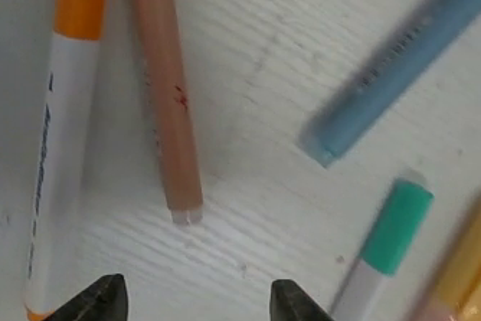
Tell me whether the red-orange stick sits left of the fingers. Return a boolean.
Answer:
True
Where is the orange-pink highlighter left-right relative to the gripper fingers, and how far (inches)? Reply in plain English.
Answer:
It's 3.7in right.
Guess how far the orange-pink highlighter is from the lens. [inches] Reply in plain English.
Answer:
Depth: 7.8in.
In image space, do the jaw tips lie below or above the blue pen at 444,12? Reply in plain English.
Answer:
The jaw tips appear below the blue pen at 444,12 in the shot.
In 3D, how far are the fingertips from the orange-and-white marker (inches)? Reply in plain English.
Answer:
approx 2.7in
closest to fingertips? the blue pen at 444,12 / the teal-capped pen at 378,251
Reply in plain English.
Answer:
Should be the teal-capped pen.
